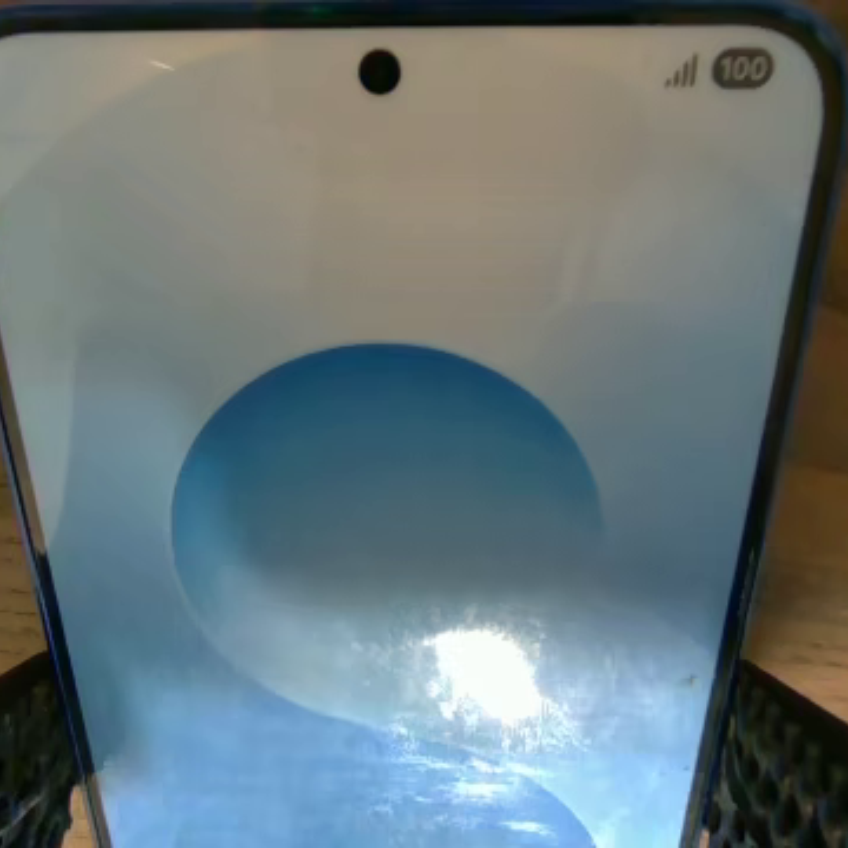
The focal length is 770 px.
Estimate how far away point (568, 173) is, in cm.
6.5
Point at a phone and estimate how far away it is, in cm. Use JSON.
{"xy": [392, 246], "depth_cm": 6.8}
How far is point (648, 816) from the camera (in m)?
0.092
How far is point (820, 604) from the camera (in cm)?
9.0
